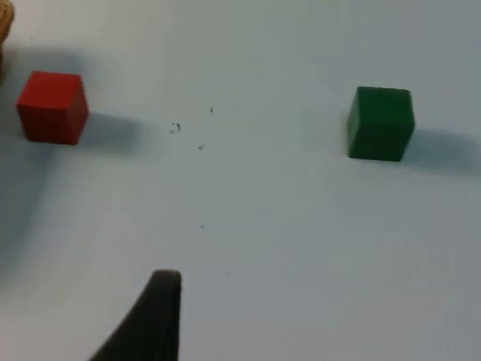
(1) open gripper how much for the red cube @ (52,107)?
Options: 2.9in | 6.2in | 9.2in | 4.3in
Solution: 2.9in
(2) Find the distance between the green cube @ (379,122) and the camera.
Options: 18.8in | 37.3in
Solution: 18.8in
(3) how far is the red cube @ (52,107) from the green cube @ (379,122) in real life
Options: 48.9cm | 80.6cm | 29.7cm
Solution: 29.7cm
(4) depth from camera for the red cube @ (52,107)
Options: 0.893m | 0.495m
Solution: 0.495m
